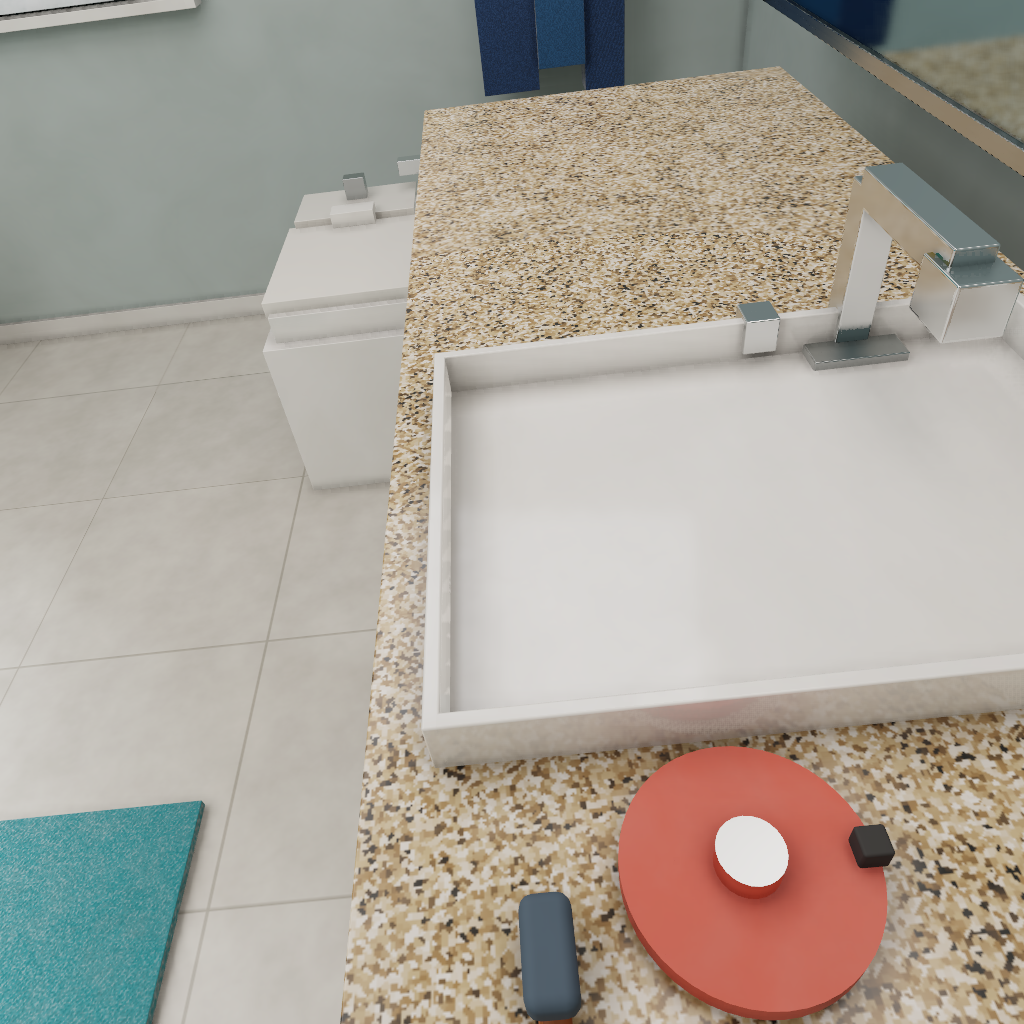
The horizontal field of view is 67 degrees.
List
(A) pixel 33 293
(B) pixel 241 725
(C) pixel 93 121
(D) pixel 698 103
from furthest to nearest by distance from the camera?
(A) pixel 33 293 → (C) pixel 93 121 → (B) pixel 241 725 → (D) pixel 698 103

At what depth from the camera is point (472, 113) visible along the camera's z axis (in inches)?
63.01

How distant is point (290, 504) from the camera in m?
2.171

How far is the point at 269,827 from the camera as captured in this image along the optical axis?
4.866 feet

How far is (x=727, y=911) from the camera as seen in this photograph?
0.432 meters

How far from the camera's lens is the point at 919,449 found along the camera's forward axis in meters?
0.712

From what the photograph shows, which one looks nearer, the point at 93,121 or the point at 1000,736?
the point at 1000,736

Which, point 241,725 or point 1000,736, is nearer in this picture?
point 1000,736

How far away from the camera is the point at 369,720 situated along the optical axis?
0.566 m

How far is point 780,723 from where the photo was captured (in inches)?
20.37

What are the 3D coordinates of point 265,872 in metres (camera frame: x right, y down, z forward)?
(-0.455, 0.665, 1.421)

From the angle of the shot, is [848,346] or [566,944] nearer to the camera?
[566,944]

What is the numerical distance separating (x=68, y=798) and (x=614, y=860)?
1.507 m

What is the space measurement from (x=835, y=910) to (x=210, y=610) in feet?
5.732

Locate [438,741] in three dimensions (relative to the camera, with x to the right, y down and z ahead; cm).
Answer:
(-4.9, 15.2, 50.9)

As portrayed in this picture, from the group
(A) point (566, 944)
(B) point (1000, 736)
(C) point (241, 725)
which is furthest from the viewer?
(C) point (241, 725)

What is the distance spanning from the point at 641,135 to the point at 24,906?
1793 mm

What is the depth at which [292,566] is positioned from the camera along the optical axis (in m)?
1.991

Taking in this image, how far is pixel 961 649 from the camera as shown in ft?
1.818

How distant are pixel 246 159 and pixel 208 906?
232.2 cm

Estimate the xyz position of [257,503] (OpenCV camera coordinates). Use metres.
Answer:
(-0.723, -0.024, 2.188)

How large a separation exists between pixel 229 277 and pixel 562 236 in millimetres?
2187

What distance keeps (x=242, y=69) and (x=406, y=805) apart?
264.1 cm
